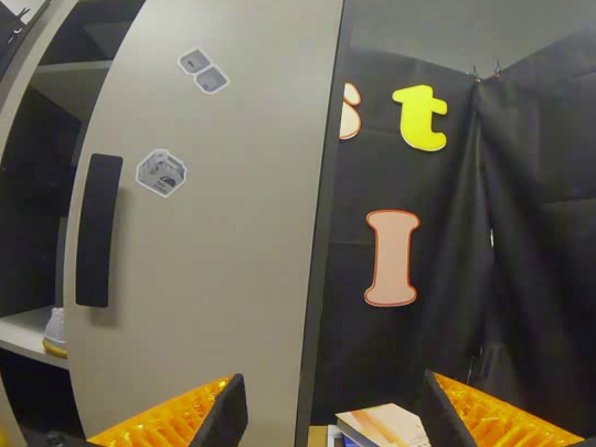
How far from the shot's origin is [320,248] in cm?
37.9

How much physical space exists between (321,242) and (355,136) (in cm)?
66.9

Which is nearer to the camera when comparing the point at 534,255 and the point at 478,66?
the point at 534,255

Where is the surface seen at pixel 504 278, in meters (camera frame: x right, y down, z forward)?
(0.571, 0.173, 0.852)

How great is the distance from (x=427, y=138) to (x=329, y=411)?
37.83 inches

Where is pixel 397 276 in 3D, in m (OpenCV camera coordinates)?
(0.273, 0.166, 0.938)

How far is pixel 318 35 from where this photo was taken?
37.2cm

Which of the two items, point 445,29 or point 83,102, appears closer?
point 83,102

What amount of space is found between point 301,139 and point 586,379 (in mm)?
817

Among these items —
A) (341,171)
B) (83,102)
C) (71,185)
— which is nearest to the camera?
(83,102)

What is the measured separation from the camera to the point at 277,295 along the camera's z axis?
1.177ft

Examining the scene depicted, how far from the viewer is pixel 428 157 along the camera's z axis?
3.242 ft

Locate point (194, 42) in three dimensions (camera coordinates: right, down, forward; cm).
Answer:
(-11.2, -21.2, 31.2)

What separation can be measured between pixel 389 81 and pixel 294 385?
1000mm

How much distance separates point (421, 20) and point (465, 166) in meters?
0.67

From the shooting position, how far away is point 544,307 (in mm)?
697

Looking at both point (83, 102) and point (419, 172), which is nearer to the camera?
point (83, 102)

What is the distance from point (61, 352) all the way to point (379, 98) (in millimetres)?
1039

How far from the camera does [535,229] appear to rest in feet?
2.47

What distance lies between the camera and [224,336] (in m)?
0.33

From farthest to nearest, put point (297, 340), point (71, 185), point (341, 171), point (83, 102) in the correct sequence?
point (341, 171), point (71, 185), point (83, 102), point (297, 340)

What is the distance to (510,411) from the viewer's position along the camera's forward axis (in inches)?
3.55

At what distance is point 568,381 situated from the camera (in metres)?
0.57
